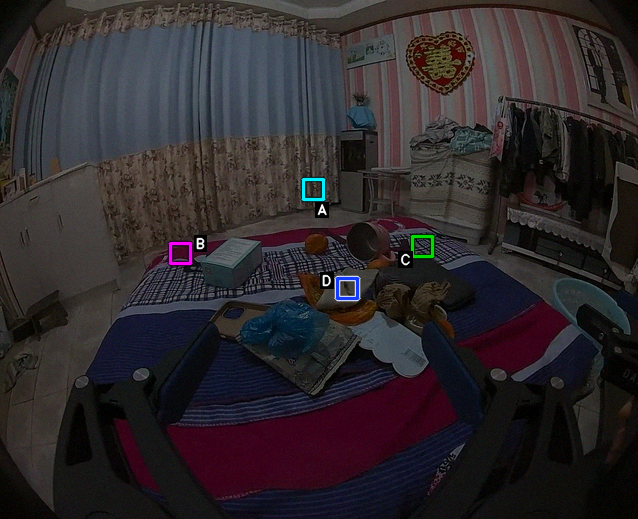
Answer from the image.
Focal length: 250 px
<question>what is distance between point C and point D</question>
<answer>About 277 millimetres</answer>
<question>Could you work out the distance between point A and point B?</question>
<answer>About 2636 millimetres</answer>
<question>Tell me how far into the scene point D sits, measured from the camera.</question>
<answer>About 353 millimetres</answer>
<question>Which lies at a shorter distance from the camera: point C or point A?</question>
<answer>Point C</answer>
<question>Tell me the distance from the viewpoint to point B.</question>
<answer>About 525 millimetres</answer>
